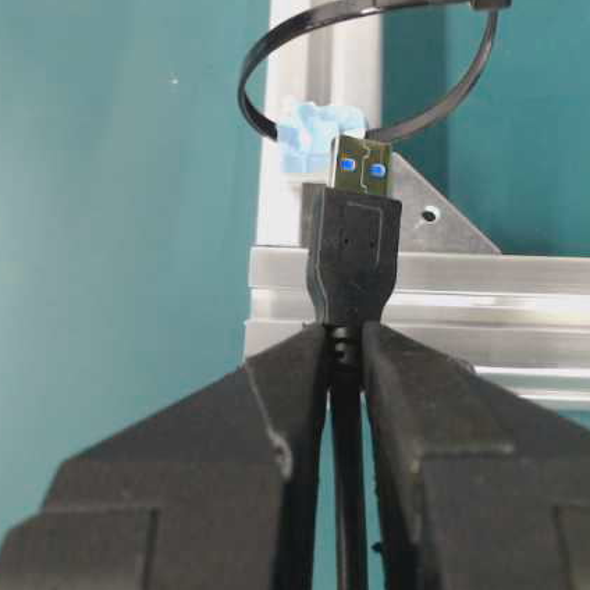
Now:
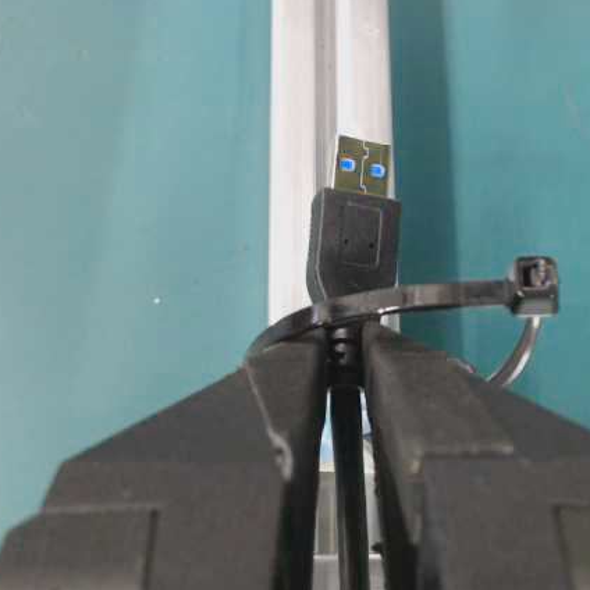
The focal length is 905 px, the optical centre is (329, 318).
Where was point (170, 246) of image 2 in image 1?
[197, 64]
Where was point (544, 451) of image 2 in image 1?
on the gripper
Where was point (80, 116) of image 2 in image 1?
out of view
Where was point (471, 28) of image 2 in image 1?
out of view
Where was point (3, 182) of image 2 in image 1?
[53, 9]
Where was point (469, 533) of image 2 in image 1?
on the gripper
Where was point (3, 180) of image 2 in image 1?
[53, 7]
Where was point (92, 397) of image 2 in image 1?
[123, 183]
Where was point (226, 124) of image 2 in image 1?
out of view
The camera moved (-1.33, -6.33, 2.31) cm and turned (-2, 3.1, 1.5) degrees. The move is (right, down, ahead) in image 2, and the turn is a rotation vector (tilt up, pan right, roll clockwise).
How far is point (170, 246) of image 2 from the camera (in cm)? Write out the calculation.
Match in image 1: (197, 64)
Lens distortion: small
With the camera's turn undone = (197, 64) rotated by (2, -3.1, -1.5) degrees = (138, 31)
Shift in y = 31 − 246 = -215 px
Pixels from centre = 31 − 318 = -287 px
Depth = (focal length × move down − pixels from centre × move ahead) ÷ shift = (905 × (-6.33) − (-287) × 2.31) ÷ (-215) = (-5728.65 − (-662.97)) ÷ (-215) = -5065.68 ÷ (-215) = 23.6 cm
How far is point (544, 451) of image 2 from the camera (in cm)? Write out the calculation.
Match in image 1: it moves with the camera, so can't triangulate
Depth ≈ 8.4 cm
